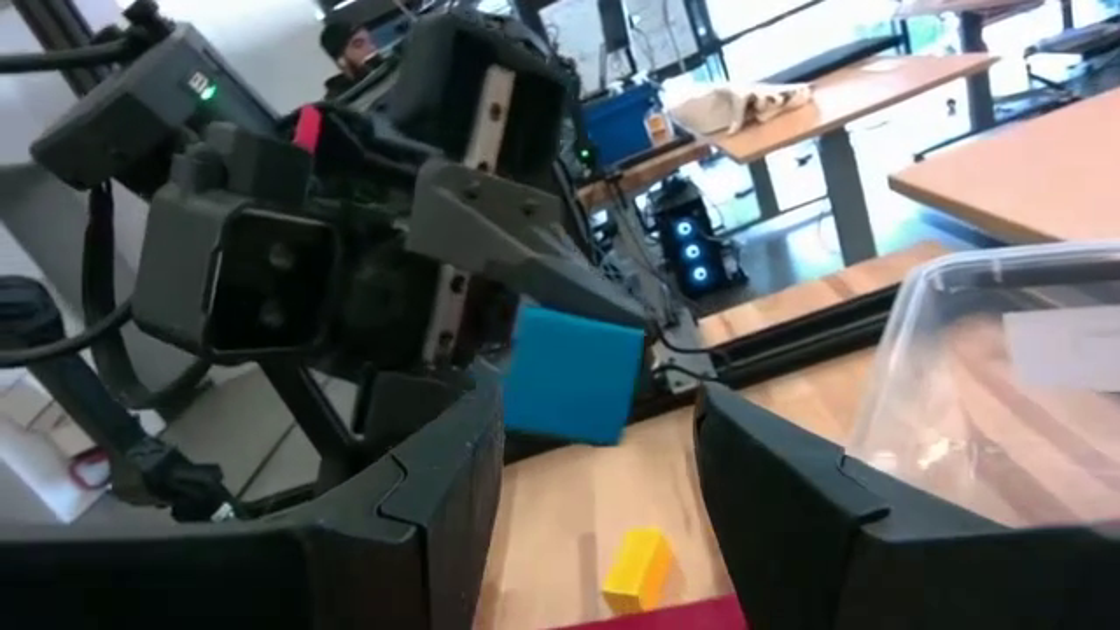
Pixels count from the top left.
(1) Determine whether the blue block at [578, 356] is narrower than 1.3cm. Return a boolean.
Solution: false
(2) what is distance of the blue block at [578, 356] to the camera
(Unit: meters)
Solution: 0.141m
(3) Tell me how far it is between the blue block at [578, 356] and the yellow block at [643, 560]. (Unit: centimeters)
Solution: 34.6cm
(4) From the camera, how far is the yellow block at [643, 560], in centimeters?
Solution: 43.2cm
